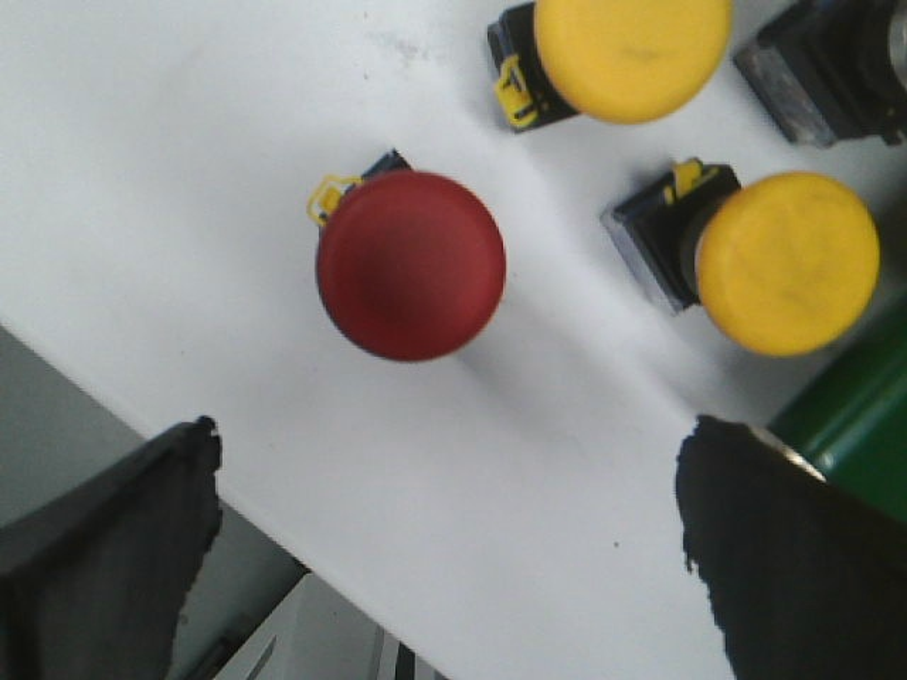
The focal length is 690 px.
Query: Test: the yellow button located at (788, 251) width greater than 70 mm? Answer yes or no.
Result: no
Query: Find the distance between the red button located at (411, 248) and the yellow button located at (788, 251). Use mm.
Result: 78
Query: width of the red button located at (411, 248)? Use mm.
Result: 37
